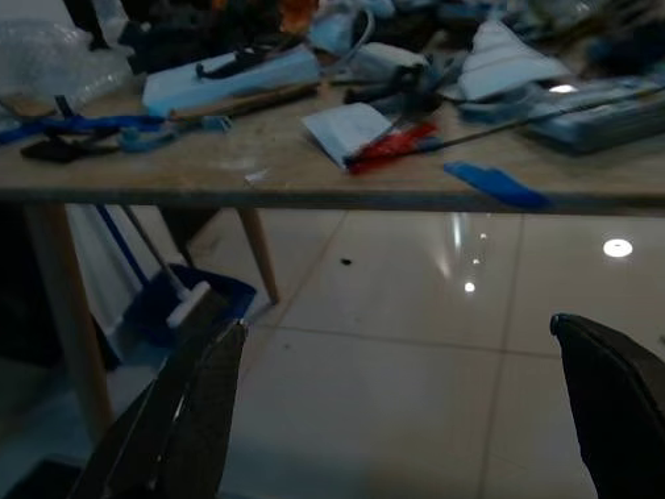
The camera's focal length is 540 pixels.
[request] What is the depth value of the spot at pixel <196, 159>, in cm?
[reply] 49.0
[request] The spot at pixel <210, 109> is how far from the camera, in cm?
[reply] 56.1
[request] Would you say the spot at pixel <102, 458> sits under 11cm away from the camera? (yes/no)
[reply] Yes
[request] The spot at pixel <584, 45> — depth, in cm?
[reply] 47.5
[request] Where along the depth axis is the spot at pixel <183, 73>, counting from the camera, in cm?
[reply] 64.3
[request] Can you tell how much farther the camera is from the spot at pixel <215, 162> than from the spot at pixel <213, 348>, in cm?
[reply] 38.2
